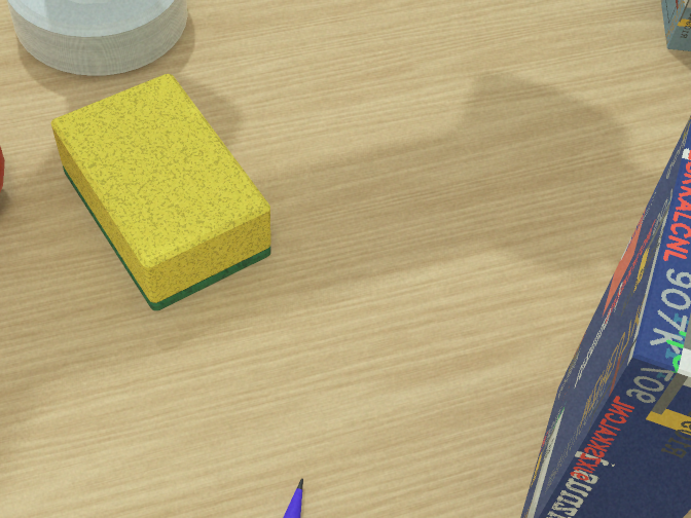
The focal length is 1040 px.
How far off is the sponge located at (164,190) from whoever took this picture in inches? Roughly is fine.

The distance from the camera to the sponge located at (164,190) comes out to 18 in.

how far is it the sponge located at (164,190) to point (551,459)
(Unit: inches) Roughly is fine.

The straight-line distance between the sponge located at (164,190) and point (551,459) is 8 in.

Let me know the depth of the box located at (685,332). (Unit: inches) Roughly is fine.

From the lens, the box located at (685,332) is about 10 in away.

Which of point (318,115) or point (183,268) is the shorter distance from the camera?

From the camera's viewpoint, the closer of point (318,115) and point (183,268) is point (183,268).

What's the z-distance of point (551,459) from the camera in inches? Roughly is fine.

Point (551,459) has a depth from the camera of 15 in.

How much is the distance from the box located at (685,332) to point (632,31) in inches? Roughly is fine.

The distance of the box located at (685,332) from point (632,31) is about 14 in.

